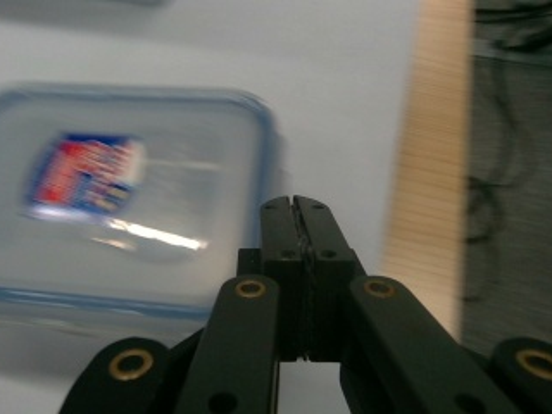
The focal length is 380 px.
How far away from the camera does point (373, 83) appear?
22.1 centimetres

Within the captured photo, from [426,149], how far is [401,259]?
0.07 meters

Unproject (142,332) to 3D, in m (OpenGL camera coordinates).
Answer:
(-0.050, -0.047, -0.138)

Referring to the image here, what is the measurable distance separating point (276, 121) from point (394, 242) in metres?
0.09

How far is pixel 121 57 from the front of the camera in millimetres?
235

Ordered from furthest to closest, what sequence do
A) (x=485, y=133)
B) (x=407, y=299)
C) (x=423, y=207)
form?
(x=485, y=133) → (x=423, y=207) → (x=407, y=299)

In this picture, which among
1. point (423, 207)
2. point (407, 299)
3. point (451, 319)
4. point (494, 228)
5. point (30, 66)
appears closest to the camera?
point (407, 299)

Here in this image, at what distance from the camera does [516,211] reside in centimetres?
90.3

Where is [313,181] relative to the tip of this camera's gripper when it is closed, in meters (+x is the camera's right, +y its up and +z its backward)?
(0.014, 0.019, -0.074)

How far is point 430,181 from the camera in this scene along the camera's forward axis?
0.20 metres

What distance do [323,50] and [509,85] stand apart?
1.11m

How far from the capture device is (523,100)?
1.07m

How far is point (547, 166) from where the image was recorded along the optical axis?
96.3 cm

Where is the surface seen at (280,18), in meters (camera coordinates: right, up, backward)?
(0.003, 0.128, -0.252)

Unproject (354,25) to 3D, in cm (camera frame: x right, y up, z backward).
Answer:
(5.2, 12.0, -24.8)

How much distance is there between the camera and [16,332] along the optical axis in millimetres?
155

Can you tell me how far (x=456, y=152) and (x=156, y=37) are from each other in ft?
0.66

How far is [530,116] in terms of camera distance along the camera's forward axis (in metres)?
1.04

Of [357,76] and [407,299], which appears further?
[357,76]

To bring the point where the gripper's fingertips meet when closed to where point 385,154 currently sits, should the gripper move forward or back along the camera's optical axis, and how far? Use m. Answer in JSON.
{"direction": "forward", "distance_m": 0.083}

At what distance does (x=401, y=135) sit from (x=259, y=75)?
90 mm

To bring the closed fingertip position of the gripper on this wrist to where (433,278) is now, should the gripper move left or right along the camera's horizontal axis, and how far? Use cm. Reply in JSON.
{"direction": "right", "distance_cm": 7.0}

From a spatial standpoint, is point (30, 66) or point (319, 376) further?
point (30, 66)

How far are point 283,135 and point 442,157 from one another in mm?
90

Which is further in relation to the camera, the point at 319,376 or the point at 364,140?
the point at 364,140

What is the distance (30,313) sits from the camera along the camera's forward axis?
14.8 cm

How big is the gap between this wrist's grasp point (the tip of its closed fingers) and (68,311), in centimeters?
10.0
